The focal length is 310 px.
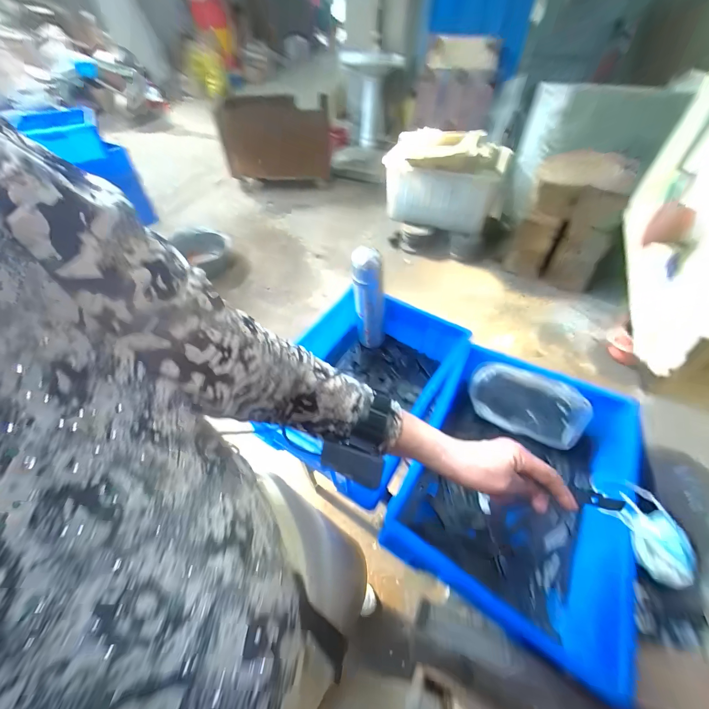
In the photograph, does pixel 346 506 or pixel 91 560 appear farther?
pixel 346 506

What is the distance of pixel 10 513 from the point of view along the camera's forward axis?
0.329ft

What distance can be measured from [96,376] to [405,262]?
2.131 m

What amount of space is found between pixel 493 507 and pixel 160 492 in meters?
0.573

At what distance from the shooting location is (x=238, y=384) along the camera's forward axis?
0.770 feet

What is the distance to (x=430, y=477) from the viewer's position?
0.588m

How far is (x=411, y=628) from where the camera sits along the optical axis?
974mm

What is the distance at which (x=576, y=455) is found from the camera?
23.47 inches

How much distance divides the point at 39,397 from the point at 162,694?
0.116m

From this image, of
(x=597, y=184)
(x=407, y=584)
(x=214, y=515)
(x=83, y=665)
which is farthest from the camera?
(x=597, y=184)

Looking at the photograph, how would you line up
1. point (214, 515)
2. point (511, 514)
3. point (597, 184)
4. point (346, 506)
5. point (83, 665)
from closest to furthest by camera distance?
point (83, 665)
point (214, 515)
point (511, 514)
point (346, 506)
point (597, 184)

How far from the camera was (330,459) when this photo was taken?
340mm

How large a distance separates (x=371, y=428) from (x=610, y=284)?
2.363 m

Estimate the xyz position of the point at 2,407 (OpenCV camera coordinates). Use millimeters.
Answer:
(-114, 17, 101)

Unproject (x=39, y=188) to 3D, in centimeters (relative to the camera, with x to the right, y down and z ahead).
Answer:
(-10.8, -5.7, 10.7)

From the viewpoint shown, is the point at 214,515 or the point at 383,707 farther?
the point at 383,707

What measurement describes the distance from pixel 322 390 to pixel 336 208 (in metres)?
2.517

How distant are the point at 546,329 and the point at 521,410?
1.370m

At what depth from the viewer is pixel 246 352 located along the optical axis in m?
0.233

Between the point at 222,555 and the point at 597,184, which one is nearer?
the point at 222,555

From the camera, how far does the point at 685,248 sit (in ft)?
0.843

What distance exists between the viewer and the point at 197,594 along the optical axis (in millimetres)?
132

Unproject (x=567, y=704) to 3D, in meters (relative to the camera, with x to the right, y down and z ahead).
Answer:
(0.253, 0.416, 0.371)
